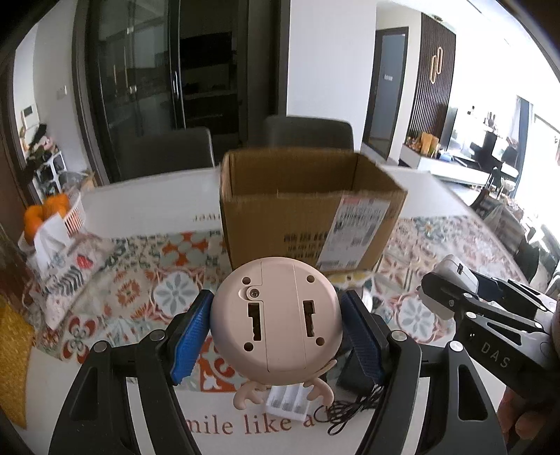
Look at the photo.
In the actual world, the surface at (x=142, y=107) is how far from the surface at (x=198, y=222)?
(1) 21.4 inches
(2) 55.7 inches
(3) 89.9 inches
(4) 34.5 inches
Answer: (2) 55.7 inches
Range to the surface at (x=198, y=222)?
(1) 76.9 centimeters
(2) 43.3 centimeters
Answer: (2) 43.3 centimeters
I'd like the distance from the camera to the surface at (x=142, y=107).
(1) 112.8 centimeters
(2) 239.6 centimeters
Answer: (1) 112.8 centimeters
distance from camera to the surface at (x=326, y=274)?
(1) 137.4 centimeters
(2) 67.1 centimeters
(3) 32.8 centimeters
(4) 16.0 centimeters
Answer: (3) 32.8 centimeters
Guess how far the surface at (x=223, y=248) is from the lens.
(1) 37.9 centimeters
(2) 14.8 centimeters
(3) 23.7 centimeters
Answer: (1) 37.9 centimeters
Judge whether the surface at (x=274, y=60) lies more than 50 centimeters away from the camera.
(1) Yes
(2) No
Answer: (1) Yes
